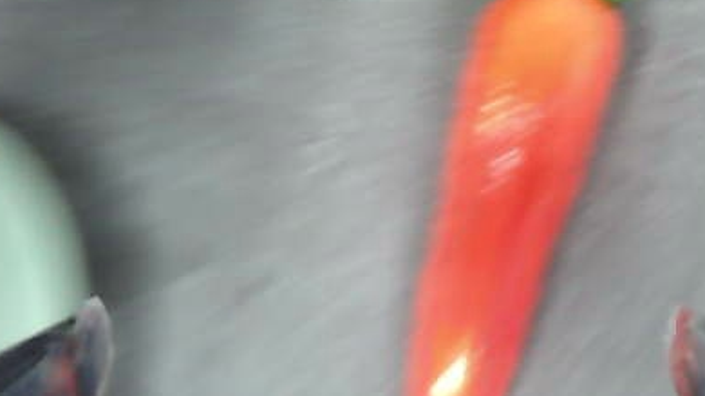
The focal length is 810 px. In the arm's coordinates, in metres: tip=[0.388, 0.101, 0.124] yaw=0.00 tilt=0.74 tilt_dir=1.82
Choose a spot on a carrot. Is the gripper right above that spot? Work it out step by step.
Carrot: at (543, 66)
Going straight down, the gripper lands at: (462, 380)
Gap right in the image: about 0.026 m
Gap up in the image: about 0.079 m
Image right, in the arm's axes = (cos(yaw), sin(yaw)) = (cos(0.00), sin(0.00)) = (1.000, 0.000)
Image up, in the arm's axes = (-sin(yaw), cos(yaw)) = (0.000, 1.000)
Move = gap right * image right + gap up * image up = 0.026 * (1.000, 0.000) + 0.079 * (0.000, 1.000) = (0.026, 0.079) m
New position = tip + move = (0.388, 0.101) + (0.026, 0.079) = (0.414, 0.180) m
Distance to move = sqrt(0.026^2 + 0.079^2) = 0.083 m
Lined up (within 0.02 m)? 0.083 >= 0.02, so no
